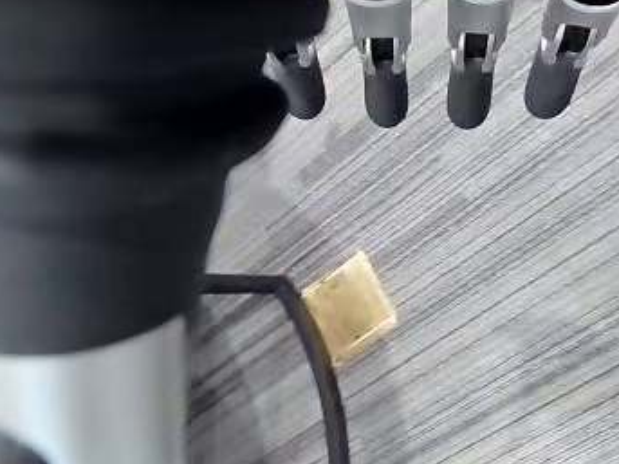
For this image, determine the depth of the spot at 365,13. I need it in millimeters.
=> Somewhere near 137 mm.
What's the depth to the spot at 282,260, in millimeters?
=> Somewhere near 766 mm.
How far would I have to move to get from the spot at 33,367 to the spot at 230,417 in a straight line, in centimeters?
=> That's roughly 74.0 cm.
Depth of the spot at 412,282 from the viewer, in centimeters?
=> About 66.3 cm from the camera.
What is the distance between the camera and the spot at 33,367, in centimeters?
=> It's about 9.0 cm away.
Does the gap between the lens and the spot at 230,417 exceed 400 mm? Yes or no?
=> Yes
